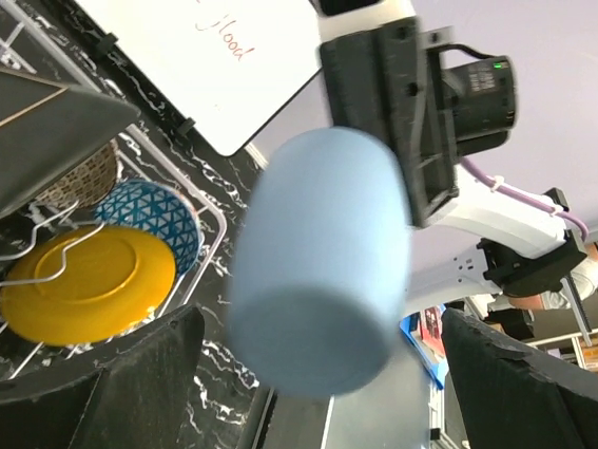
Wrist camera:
> How far is the dish rack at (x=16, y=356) in front of your fingers, counting only the direction they point?
A: 24 cm B: 9 cm C: 15 cm D: 6 cm
B
> Relative to my gripper, is the dish rack on the left or the right?
A: left B: right
A
> would 30 cm of forward travel leave the gripper short of the yellow plate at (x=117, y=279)
A: Yes B: No
B
> On which side, left or right, of the fingers is the yellow plate?
A: right B: left
B
